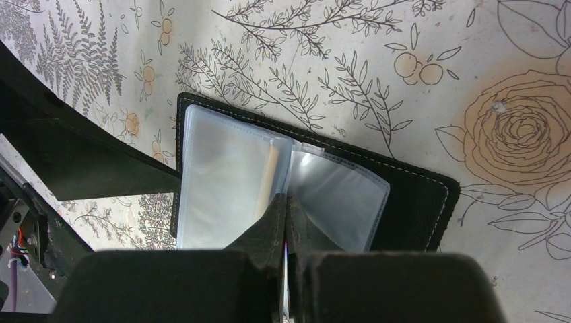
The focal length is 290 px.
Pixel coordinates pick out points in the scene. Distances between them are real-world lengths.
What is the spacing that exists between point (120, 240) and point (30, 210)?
0.176 m

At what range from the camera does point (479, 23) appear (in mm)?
102

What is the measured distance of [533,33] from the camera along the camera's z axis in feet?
0.310

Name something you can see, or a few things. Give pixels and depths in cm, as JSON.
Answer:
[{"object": "sleeves", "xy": [222, 182], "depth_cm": 16.5}, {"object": "brownish strip", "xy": [269, 172], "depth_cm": 14.8}]

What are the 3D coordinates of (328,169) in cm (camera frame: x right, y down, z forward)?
(1.9, 0.2, 13.6)

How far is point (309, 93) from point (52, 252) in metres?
0.393

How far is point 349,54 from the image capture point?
127mm

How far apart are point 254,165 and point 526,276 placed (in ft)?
0.402

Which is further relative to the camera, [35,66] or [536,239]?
[35,66]

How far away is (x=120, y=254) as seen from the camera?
3.4cm

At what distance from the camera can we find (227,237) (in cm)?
16.9

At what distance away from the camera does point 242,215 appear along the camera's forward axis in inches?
6.34

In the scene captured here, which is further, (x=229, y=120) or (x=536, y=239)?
(x=229, y=120)

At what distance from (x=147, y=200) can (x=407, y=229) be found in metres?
0.194

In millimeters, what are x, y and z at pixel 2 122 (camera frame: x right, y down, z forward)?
(-137, -20, 138)

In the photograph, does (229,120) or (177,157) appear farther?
(177,157)

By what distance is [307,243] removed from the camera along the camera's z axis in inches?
3.26

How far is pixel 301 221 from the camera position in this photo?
10.4 centimetres
